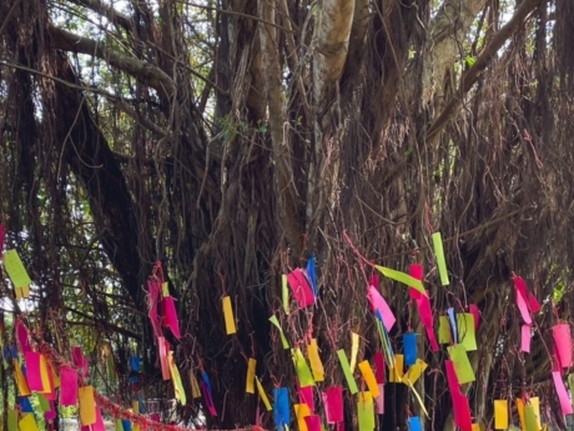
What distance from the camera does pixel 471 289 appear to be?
4.36 m

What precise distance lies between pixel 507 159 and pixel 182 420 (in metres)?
1.83

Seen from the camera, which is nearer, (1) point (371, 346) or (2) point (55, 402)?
(2) point (55, 402)

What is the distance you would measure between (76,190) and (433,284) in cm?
158

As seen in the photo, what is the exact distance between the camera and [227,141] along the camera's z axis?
3.79m

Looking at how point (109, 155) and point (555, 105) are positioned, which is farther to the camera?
point (109, 155)

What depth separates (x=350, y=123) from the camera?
372 centimetres

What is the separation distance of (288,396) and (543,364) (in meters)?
1.51

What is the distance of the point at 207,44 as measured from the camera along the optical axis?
4.51 meters

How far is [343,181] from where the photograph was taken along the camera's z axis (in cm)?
370

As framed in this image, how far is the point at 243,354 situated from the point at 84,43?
1.48 m

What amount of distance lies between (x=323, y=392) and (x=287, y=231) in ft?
2.10

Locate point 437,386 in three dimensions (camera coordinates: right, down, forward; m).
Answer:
(0.68, 0.78, 4.46)

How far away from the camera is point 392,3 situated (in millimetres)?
3654

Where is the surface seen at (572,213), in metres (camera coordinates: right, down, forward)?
(0.85, 0.00, 3.04)

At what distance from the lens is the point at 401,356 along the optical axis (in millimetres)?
4046

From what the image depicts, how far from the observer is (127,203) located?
4247mm

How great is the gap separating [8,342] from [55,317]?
10.2 inches

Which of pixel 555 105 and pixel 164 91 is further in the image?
pixel 164 91

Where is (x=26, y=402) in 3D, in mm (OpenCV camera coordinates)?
(-903, 650, 3262)

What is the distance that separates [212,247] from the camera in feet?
12.8
